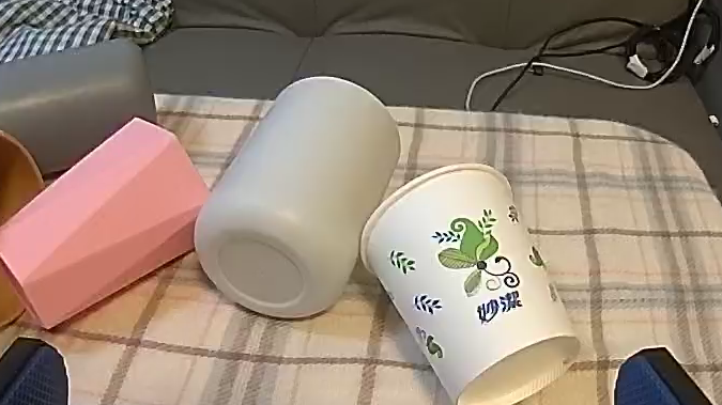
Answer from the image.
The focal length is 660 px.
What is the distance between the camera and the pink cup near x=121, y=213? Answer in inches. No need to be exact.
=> Approximately 11 in.
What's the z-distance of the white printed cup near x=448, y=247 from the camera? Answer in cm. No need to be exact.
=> That's 24 cm.
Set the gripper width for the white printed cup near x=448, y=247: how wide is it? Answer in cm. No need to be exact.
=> Maybe 6 cm.
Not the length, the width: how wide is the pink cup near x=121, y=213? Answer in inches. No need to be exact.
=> 2 in
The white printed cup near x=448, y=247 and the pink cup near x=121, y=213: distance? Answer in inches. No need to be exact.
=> About 5 in.
